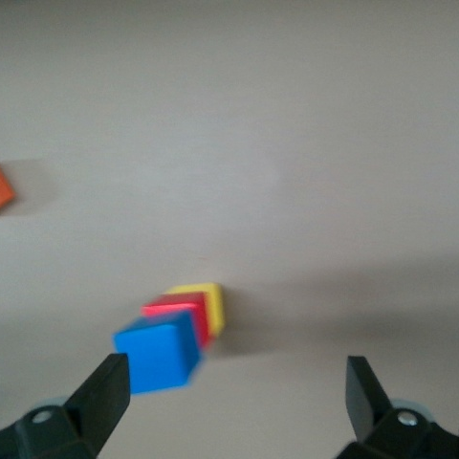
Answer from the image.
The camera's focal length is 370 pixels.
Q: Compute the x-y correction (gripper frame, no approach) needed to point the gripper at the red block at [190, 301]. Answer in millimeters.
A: The alignment correction needed for the red block at [190, 301] in the gripper's frame is 57 mm left and 25 mm down.
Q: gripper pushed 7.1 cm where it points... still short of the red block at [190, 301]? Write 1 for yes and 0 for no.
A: 1
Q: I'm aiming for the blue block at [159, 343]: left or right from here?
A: Easy: left.
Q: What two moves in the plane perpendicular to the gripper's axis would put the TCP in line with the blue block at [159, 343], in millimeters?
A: Move the gripper 68 mm left and 37 mm down.
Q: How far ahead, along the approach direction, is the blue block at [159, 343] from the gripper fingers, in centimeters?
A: 10.8 cm along the approach axis.
